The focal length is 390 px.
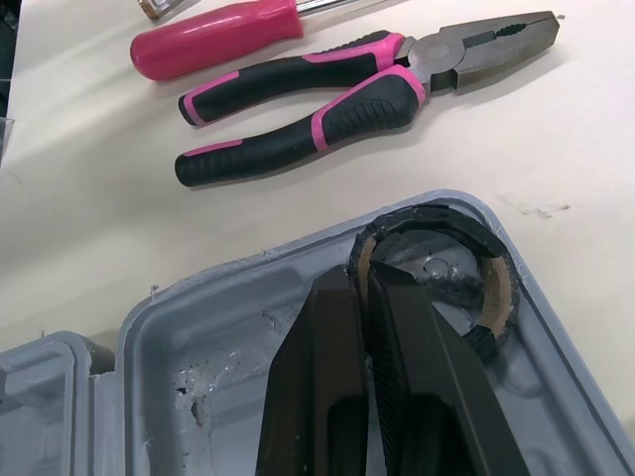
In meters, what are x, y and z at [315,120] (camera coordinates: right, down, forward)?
(-0.001, -0.046, 0.150)

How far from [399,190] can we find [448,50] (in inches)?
2.33

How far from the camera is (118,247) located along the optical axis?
16.9 cm

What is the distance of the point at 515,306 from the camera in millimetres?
99

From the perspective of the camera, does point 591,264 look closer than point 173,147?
Yes

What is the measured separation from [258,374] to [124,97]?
0.595 ft

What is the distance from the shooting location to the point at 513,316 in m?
0.099

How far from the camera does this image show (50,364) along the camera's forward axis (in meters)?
0.129

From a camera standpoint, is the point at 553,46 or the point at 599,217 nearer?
the point at 599,217

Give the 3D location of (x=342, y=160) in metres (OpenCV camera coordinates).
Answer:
(0.010, -0.032, 0.159)

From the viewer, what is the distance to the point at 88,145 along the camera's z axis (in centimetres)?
20.7

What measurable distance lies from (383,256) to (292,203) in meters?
0.055

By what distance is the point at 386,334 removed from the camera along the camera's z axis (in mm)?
71

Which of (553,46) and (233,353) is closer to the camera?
(233,353)

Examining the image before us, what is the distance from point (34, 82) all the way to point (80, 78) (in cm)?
3.9

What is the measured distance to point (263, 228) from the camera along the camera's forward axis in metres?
0.154

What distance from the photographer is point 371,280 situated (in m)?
0.089

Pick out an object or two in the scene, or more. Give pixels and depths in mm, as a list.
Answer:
- black tape roll (493, 271): 102 mm
- pink-handled screwdriver (213, 36): 188 mm
